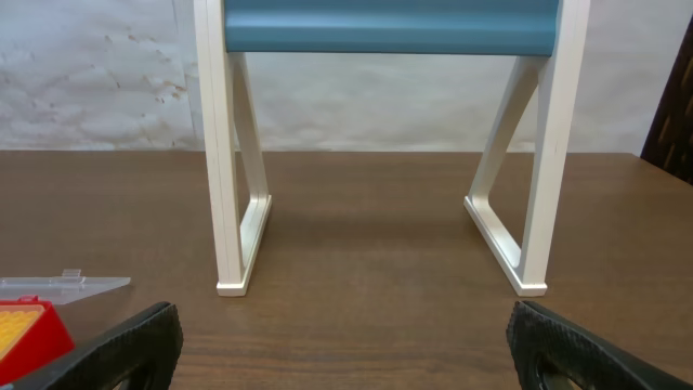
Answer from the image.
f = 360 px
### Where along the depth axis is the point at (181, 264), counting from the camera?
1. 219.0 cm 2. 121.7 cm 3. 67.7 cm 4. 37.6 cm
4. 37.6 cm

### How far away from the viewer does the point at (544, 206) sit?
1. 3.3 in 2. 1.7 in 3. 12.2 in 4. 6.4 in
3. 12.2 in

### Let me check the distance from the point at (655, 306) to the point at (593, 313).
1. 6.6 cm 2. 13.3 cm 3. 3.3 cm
1. 6.6 cm

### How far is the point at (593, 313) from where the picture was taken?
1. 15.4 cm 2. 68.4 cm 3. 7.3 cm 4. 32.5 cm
4. 32.5 cm

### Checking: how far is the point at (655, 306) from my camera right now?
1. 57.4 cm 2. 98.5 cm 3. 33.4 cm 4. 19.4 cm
3. 33.4 cm

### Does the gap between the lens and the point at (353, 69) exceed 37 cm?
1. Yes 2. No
1. Yes

